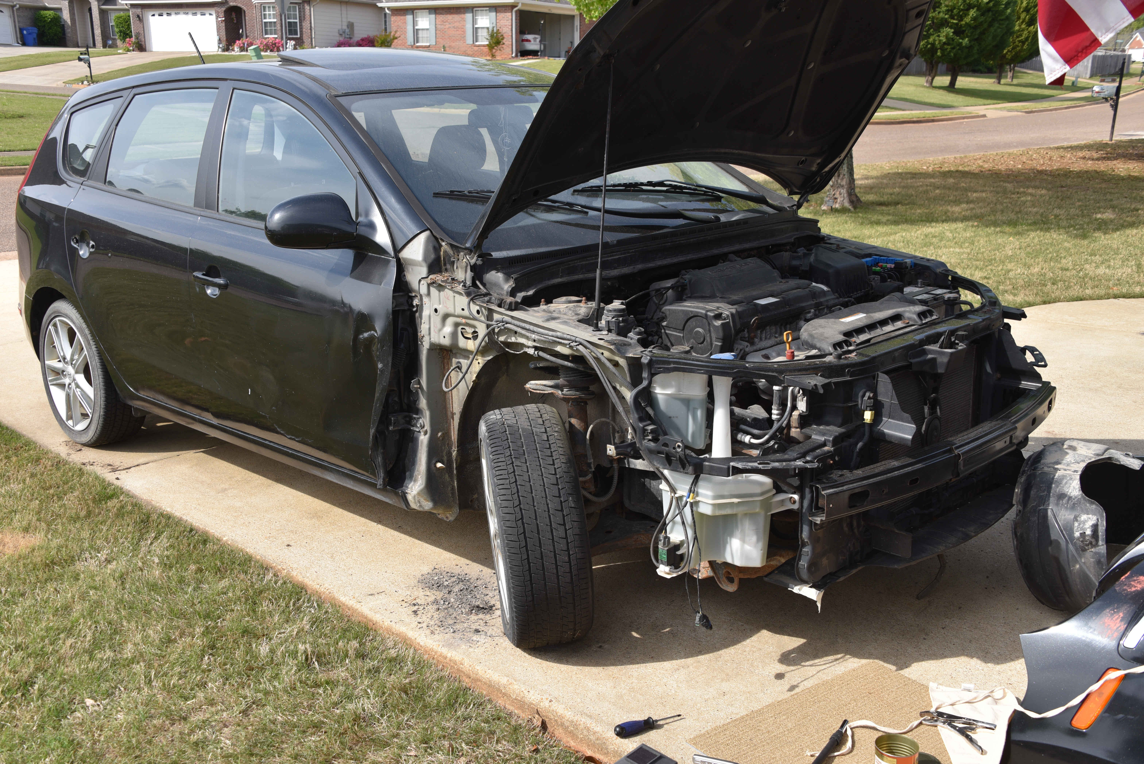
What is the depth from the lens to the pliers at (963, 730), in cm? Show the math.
Edges: (920, 711), (986, 753)
Actual size across the line of sight: about 22.3 cm
Size in the image = sqrt((986 - 920)^2 + (753 - 711)^2) = 78 px
Focal length: about 1010 px
Depth = focal length * actual size / size in the image = 1010 * 22.3 / 78 = 288.8 cm
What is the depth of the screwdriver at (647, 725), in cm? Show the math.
Edges: (614, 733), (681, 714)
Actual size across the line of sight: about 20.8 cm
Size in the image = sqrt((681 - 614)^2 + (733 - 714)^2) = 70 px
Depth = focal length * actual size / size in the image = 1010 * 20.8 / 70 = 300.1 cm
